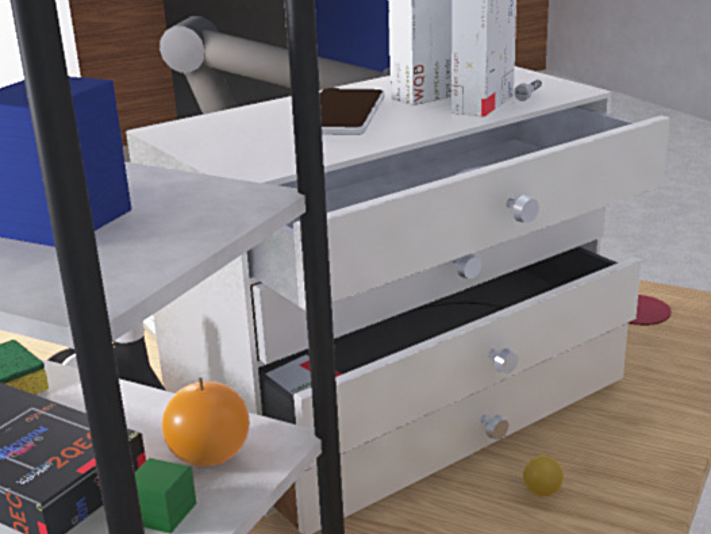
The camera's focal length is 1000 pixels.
What's the depth to the point at x=480, y=200? Report lengths in mm. Number only. Answer: 945
What's the depth to the point at x=348, y=452? Report lengths in mm. Number only. Answer: 996
What's the depth to the box at pixel x=4, y=457? Report lengths in mm. Number only. Answer: 726
What's the depth to the cube at pixel x=165, y=494? Report lengths in mm. Number only. Answer: 681
What's the depth to the point at x=484, y=429? Report lengths in mm. Number only. Answer: 1112
What's the depth to the point at x=430, y=304? Report lengths in mm. Number only. Answer: 1242
